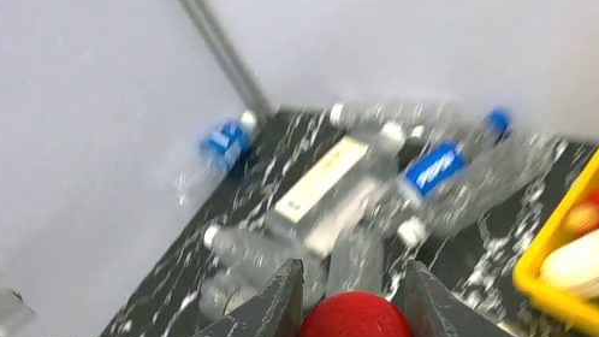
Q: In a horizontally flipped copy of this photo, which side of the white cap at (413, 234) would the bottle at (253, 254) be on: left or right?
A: right
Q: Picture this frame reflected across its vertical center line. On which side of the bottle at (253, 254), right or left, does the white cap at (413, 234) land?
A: left
